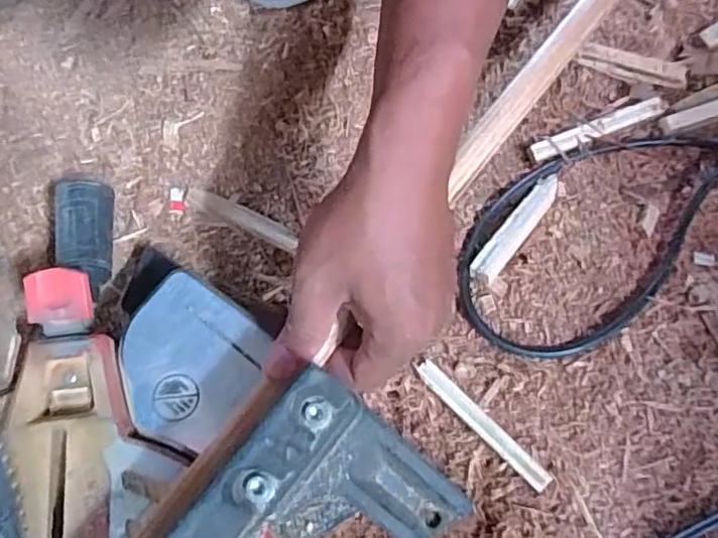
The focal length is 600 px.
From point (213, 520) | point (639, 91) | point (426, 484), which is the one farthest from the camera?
point (639, 91)

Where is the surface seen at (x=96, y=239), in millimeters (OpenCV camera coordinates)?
(-174, -20, 396)

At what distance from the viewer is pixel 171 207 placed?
1.510 ft

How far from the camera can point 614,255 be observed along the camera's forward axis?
1.439 ft

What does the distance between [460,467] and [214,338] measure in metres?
0.183

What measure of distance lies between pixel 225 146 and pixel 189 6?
0.132m

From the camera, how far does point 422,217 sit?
30.1cm

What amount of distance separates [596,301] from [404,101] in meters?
0.228

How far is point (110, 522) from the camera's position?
328 millimetres

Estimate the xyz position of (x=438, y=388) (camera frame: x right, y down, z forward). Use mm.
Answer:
(53, 80, 397)

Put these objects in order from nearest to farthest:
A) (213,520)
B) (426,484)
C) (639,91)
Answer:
(213,520) → (426,484) → (639,91)

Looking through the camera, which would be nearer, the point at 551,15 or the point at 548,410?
the point at 548,410

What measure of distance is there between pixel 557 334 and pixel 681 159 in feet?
0.580

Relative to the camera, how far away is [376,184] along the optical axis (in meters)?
0.290

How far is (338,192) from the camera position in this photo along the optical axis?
29.8cm

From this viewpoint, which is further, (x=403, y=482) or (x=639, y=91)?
(x=639, y=91)

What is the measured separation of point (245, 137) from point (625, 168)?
0.298 metres

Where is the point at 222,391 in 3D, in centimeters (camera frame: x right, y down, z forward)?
(-8.0, 7.2, 34.9)

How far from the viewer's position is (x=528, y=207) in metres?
0.445

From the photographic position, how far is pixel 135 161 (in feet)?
1.525

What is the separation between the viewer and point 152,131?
18.59 inches

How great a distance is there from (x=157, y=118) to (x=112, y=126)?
35 mm

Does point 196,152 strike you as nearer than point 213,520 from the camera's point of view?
No
